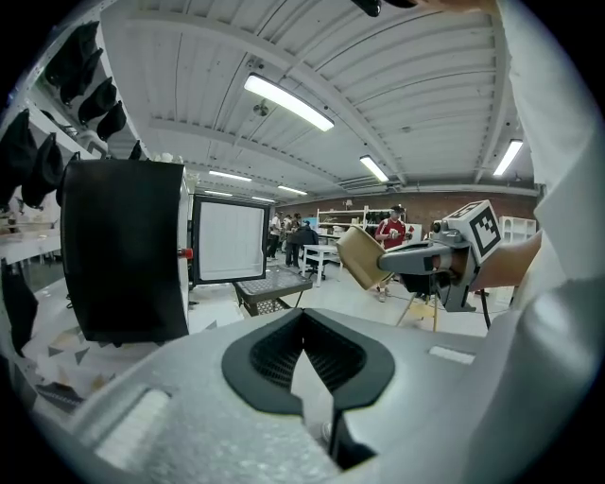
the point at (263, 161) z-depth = 3.5 metres
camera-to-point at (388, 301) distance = 2.1 metres
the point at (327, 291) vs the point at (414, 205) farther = The point at (414, 205)
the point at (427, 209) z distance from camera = 3.2 metres
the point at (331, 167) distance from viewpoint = 3.7 metres
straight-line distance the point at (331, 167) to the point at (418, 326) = 4.0 metres
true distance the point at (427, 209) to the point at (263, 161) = 4.7 metres
